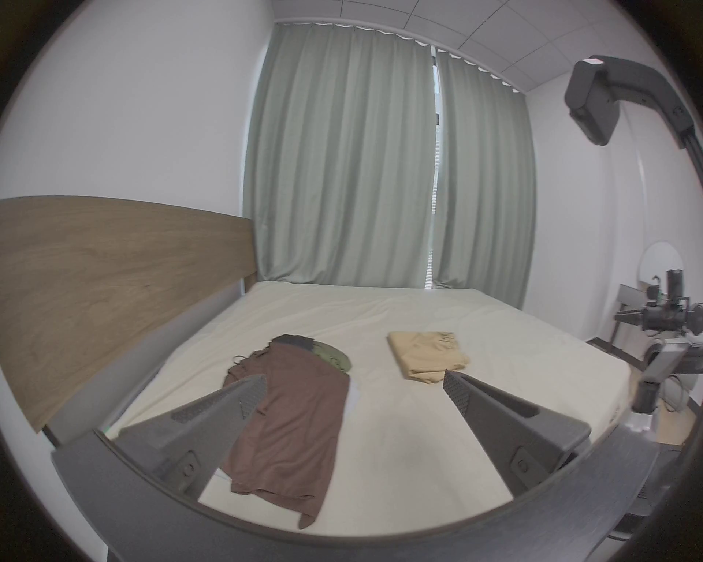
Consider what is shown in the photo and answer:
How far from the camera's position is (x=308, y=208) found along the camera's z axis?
1.332 m

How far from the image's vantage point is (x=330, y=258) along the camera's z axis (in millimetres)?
1471

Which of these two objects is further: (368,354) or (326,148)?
(326,148)

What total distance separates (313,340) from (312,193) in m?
1.109

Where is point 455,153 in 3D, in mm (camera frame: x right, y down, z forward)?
(898, -1103, 1328)

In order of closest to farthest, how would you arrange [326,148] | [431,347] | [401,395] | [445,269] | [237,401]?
[237,401], [401,395], [431,347], [326,148], [445,269]

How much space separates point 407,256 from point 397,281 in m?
0.225

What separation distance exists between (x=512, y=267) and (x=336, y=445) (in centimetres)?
228.5

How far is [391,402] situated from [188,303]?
78.8 centimetres

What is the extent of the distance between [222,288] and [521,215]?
104.88 inches

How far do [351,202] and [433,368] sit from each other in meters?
1.246

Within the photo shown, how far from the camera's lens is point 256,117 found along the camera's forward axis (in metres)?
1.044

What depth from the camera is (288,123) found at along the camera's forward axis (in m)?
1.118

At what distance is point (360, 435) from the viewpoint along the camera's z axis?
0.326 meters

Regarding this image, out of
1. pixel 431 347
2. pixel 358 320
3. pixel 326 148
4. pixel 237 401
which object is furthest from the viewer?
pixel 326 148

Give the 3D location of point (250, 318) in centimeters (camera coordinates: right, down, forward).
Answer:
(-44.5, 16.7, 77.4)

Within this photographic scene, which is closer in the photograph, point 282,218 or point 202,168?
point 202,168

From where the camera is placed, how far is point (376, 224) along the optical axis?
142.9 centimetres

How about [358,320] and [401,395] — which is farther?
[358,320]

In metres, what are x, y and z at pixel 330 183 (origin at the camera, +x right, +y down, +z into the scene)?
(-0.159, -0.720, 1.310)

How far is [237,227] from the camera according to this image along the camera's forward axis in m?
1.046

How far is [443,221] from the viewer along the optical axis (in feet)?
4.864

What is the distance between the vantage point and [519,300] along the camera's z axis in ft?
5.745
